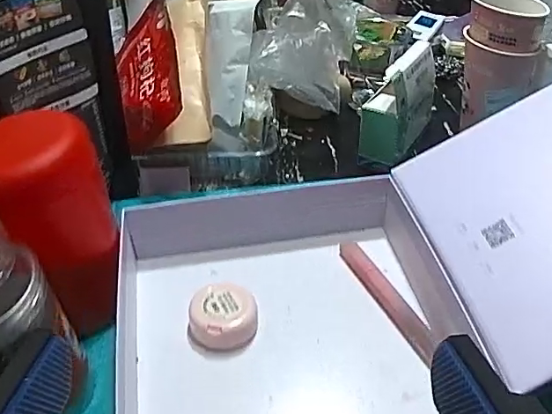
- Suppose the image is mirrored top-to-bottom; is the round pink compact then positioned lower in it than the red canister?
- No.
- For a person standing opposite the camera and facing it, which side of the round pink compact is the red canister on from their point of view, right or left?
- Right.
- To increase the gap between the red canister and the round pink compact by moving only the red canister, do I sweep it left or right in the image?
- Left.
